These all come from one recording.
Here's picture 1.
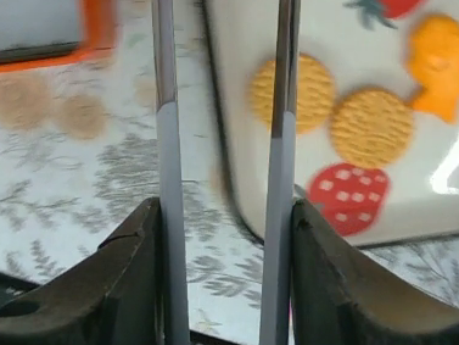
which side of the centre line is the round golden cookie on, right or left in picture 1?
right
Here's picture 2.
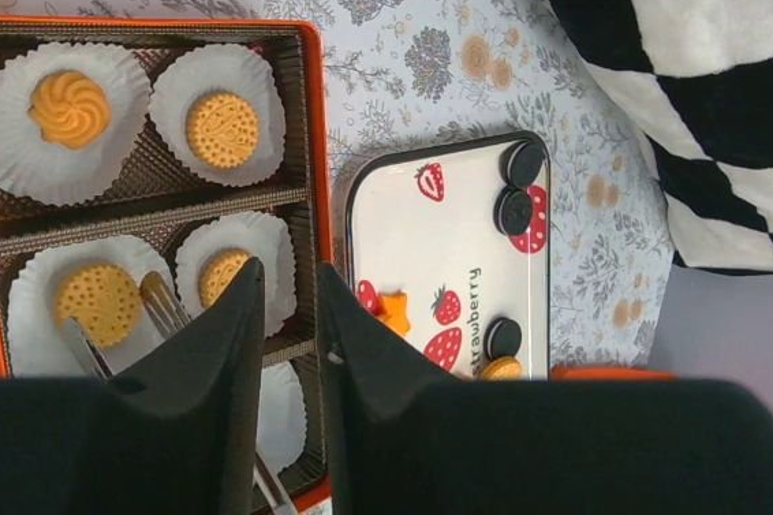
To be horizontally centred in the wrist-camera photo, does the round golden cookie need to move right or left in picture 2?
right
